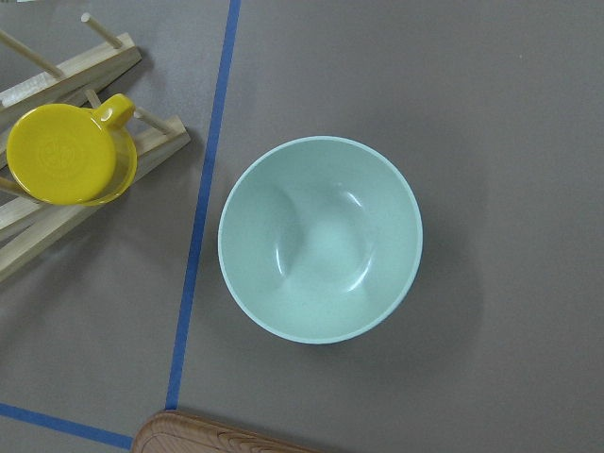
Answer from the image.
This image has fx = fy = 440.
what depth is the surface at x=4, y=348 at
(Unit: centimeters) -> Approx. 39.6 centimeters.
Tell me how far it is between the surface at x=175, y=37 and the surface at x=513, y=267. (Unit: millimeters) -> Approx. 348 millimeters.
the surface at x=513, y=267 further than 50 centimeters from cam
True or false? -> False.
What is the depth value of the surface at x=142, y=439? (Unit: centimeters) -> Approx. 33.8 centimeters.
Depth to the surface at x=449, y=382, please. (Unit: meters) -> Approx. 0.302 meters.
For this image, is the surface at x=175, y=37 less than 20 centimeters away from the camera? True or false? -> False.
